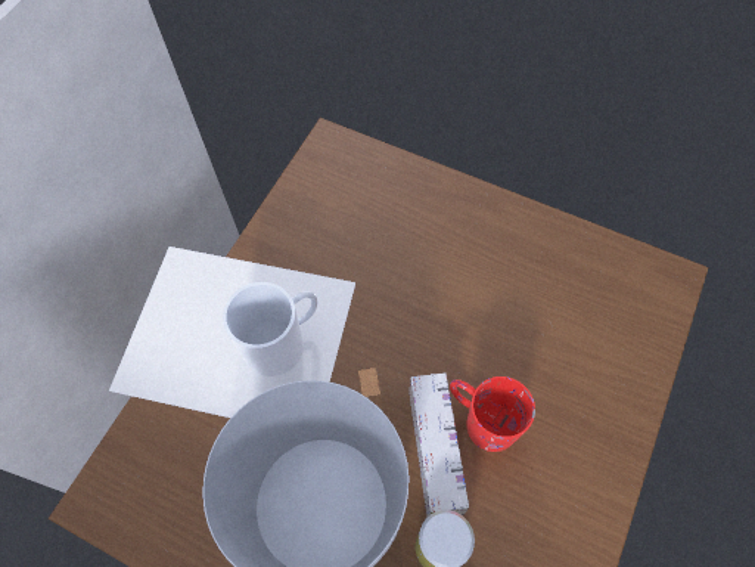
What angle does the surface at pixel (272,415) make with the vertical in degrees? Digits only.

4

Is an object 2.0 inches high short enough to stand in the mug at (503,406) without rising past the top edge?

yep

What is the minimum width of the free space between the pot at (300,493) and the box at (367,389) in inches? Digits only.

1.1

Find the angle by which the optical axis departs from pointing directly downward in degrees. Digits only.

27

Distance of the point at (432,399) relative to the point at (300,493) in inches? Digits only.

9.0

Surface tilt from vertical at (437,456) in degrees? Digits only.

90

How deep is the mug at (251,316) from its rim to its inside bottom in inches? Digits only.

4.8

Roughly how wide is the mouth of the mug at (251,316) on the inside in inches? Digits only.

3.6

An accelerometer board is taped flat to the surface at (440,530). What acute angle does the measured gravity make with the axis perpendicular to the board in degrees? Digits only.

0

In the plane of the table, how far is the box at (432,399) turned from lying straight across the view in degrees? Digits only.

83

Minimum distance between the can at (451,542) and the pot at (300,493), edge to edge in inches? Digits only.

1.0

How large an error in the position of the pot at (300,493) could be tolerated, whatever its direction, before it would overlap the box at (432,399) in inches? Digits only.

1.4

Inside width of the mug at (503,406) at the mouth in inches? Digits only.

3.1

